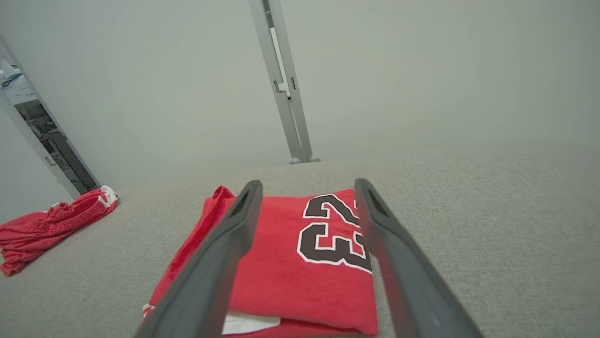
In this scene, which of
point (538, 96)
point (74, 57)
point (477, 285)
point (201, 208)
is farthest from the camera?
point (74, 57)

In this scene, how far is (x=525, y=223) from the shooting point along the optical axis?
9.27 inches

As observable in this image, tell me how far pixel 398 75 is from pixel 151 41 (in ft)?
2.493

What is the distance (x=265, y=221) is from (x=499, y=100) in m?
0.712

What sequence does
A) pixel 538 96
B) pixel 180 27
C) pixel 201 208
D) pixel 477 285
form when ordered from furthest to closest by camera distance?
pixel 180 27, pixel 538 96, pixel 201 208, pixel 477 285

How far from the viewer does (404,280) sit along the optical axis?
2.54 inches

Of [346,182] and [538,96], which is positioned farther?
[538,96]

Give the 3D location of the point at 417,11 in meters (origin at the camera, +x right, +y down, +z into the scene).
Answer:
(0.285, -0.379, 0.548)

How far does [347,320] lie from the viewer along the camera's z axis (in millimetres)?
174

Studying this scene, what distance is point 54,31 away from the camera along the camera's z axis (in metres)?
0.759

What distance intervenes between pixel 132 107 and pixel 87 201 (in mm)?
513

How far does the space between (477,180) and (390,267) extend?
0.322 metres

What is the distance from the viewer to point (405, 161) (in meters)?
0.394

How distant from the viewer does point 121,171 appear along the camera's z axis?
104.3cm

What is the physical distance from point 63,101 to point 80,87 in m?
0.140

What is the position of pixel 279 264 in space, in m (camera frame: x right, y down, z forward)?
(-0.019, 0.090, 0.218)

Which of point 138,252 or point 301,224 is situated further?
point 138,252

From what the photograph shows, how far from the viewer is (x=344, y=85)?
0.668 m

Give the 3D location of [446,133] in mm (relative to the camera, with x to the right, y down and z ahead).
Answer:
(434, -102, 676)

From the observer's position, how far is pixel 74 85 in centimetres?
85.6

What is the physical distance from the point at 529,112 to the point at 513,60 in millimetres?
154

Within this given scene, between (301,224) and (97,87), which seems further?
(97,87)

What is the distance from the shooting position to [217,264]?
6.7 centimetres
